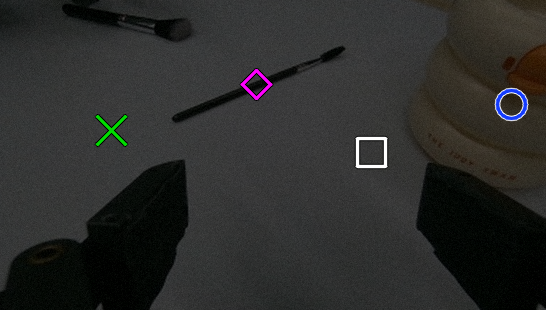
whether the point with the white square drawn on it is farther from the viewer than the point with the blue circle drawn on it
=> Yes.
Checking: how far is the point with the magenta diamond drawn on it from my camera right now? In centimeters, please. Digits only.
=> 25.4
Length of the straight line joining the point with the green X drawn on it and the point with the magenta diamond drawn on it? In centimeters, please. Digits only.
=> 11.7
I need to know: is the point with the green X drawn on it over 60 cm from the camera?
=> No.
